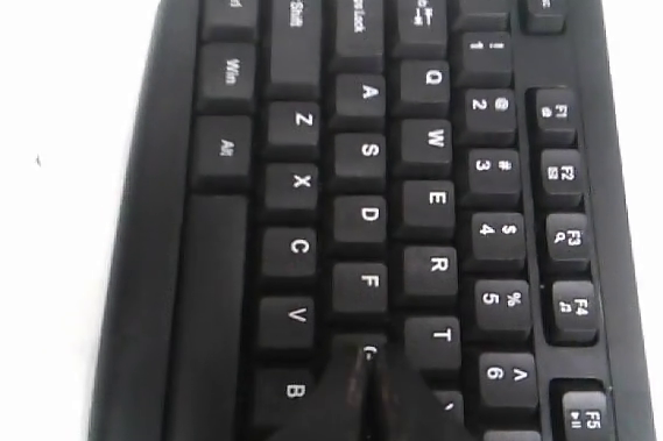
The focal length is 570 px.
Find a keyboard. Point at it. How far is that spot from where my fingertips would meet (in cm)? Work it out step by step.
Where the fingertips would meet: pixel (370, 416), depth: about 12.0 cm
Keyboard: pixel (367, 173), depth: about 16.1 cm
Forward = object depth - fingertip depth = 16.1 - 12.0 = 4.1 cm
Right of the fingertips: about 0.0 cm
Down from the fingertips: about -5.7 cm
Total distance = sqrt(forward^2 + right^2 + down^2) = sqrt(4.1^2 + 0.0^2 + (-5.7)^2) = 7.0 cm
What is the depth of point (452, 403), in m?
0.145
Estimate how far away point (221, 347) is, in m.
0.148
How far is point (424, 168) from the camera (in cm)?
16.3
